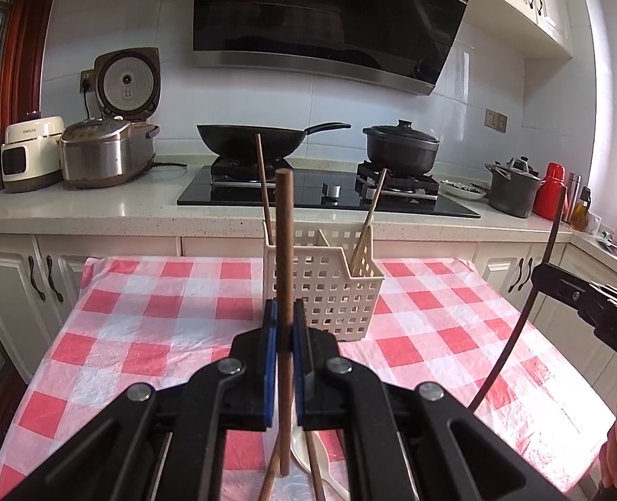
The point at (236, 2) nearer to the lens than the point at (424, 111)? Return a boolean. True
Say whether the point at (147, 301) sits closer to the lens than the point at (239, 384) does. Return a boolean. False
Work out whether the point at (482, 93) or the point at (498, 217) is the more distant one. The point at (482, 93)
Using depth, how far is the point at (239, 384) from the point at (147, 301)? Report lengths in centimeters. 41.4 cm
